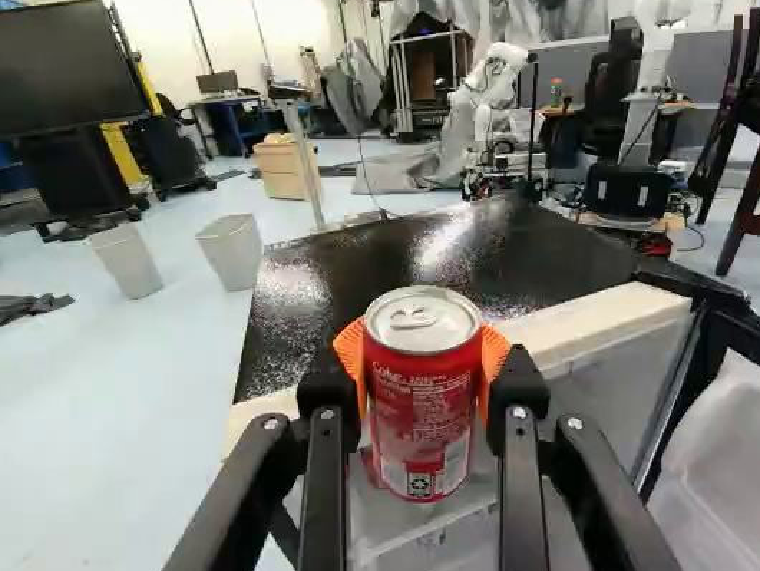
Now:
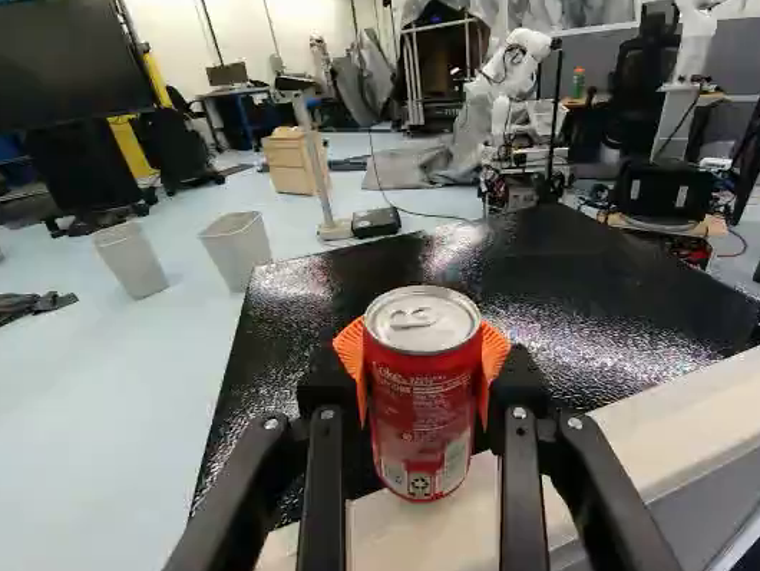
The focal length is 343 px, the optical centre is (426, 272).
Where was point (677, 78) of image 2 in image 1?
[639, 89]
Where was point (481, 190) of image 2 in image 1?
[465, 193]
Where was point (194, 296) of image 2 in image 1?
[189, 296]
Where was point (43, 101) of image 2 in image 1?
[38, 108]
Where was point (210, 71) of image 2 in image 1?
[200, 79]
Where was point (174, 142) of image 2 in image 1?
[165, 149]
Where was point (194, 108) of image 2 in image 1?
[184, 115]
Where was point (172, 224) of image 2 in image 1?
[167, 227]
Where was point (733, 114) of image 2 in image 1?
[698, 121]
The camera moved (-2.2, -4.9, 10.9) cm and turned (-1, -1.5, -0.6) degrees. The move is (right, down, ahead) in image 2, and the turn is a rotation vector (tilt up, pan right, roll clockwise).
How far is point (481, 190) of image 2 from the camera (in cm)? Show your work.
Same point in image 1: (465, 193)
Lens distortion: small
With the camera's turn undone = (465, 193) rotated by (1, 1.5, 0.6) degrees = (475, 187)
Disparity in x = 475 - 481 = -6 px, too small to triangulate
Depth ~ 220.2 cm
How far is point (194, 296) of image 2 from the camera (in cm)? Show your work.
Same point in image 1: (189, 296)
Lens distortion: small
With the camera's turn undone = (189, 296) rotated by (1, 1.5, 0.6) degrees = (202, 287)
Disparity in y = 287 - 296 = -9 px, too small to triangulate
Depth ~ 200.3 cm
